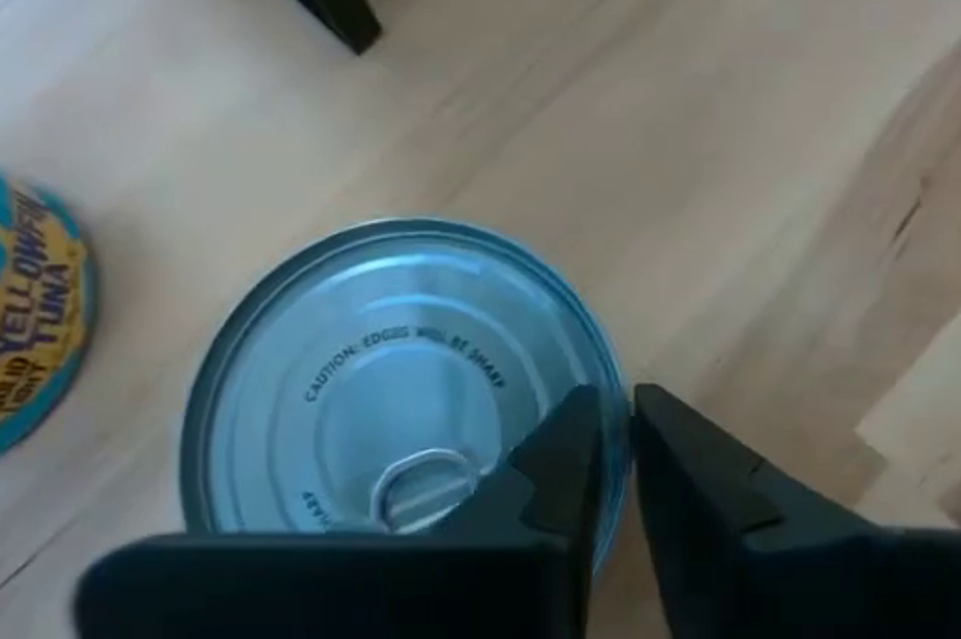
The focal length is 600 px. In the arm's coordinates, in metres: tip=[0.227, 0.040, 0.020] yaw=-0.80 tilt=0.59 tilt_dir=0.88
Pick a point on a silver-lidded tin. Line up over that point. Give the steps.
Silver-lidded tin: pixel (404, 348)
Spot straight below the gripper: (620, 425)
Gap right in the image: about -0.042 m
Gap up in the image: about 0.013 m
Image right, in the arm's axes = (cos(yaw), sin(yaw)) = (cos(-0.80), sin(-0.80)) = (0.697, -0.717)
Image up, in the arm's axes = (-sin(yaw), cos(yaw)) = (0.717, 0.697)
Move = gap right * image right + gap up * image up = -0.042 * (0.697, -0.717) + 0.013 * (0.717, 0.697) = (-0.020, 0.039) m
Target = tip + move = (0.227, 0.040) + (-0.020, 0.039) = (0.207, 0.079) m
Distance to move = sqrt((-0.020)^2 + 0.039^2) = 0.044 m
Lined up before the move (within 0.02 m)? 0.044 >= 0.02, so no
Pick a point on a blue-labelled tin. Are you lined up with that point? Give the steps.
Blue-labelled tin: pixel (32, 296)
Spot straight below the gripper: (620, 425)
Gap right in the image: about -0.132 m
Gap up in the image: about 0.028 m
Image right, in the arm's axes = (cos(yaw), sin(yaw)) = (cos(-0.80), sin(-0.80)) = (0.697, -0.717)
Image up, in the arm's axes = (-sin(yaw), cos(yaw)) = (0.717, 0.697)
Move = gap right * image right + gap up * image up = -0.132 * (0.697, -0.717) + 0.028 * (0.717, 0.697) = (-0.072, 0.114) m
Target = tip + move = (0.227, 0.040) + (-0.072, 0.114) = (0.155, 0.154) m
Distance to move = sqrt((-0.072)^2 + 0.114^2) = 0.135 m
Lined up (within 0.02 m)? 0.135 >= 0.02, so no
